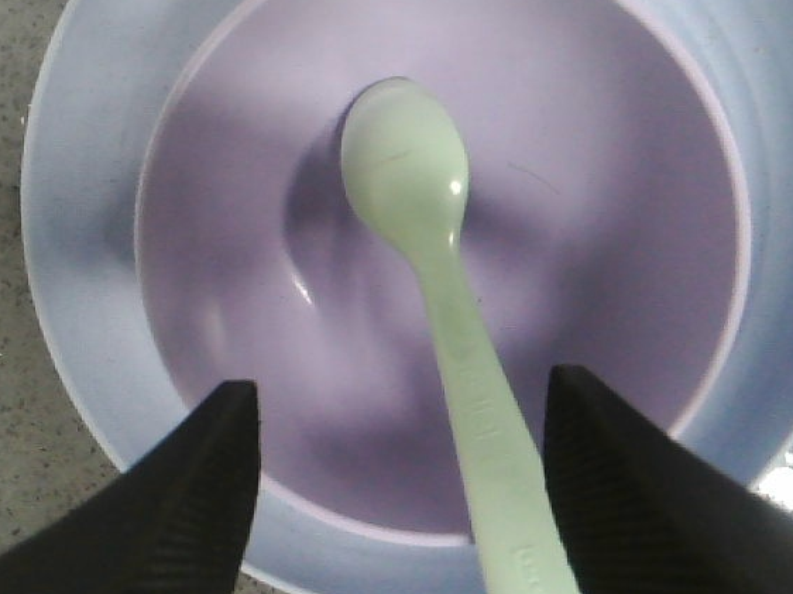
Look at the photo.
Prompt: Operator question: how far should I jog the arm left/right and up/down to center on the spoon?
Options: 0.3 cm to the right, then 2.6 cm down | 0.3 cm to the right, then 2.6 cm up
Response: 0.3 cm to the right, then 2.6 cm up

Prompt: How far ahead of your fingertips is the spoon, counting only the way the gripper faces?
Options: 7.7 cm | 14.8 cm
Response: 7.7 cm

